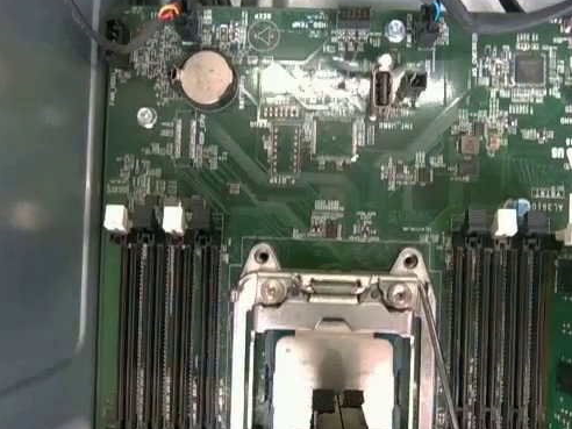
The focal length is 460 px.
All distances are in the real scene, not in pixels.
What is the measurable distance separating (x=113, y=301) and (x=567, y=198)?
17.6 centimetres

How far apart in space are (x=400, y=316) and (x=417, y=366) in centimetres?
2.0

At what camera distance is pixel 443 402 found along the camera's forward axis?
165mm

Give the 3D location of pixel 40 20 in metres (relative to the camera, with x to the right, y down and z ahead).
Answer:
(-0.075, -0.059, 0.147)

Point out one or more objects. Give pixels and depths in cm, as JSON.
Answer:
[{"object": "cpu cover", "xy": [333, 314], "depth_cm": 16.5}, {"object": "thin locking lever", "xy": [440, 362], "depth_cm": 16.6}]

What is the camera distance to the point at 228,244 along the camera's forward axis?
6.94 inches

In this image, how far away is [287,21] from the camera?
0.180 m

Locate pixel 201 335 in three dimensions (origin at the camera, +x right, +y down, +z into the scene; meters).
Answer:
(-0.031, 0.045, 0.173)

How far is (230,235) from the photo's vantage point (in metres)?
0.177

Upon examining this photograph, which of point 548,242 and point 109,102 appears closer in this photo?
point 548,242

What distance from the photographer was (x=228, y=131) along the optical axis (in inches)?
7.06

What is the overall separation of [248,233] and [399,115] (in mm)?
73

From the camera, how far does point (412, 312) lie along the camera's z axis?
0.165 meters

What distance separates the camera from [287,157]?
0.177 metres

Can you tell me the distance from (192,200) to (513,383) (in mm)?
138

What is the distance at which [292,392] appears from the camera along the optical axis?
0.535 ft
